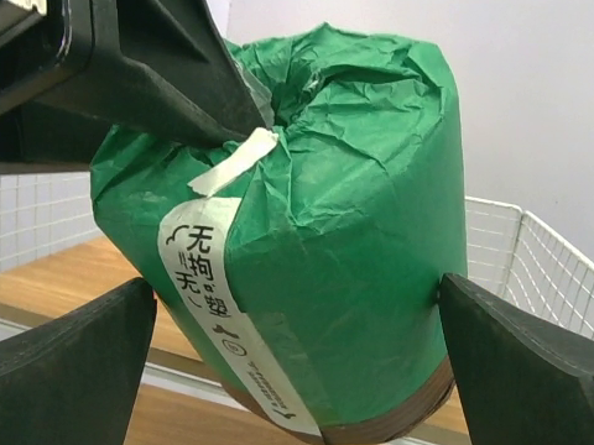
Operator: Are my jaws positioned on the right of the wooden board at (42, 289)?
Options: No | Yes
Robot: Yes
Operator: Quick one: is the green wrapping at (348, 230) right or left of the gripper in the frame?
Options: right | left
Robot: right
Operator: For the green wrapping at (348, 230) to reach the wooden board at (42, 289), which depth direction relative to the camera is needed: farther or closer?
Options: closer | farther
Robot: farther
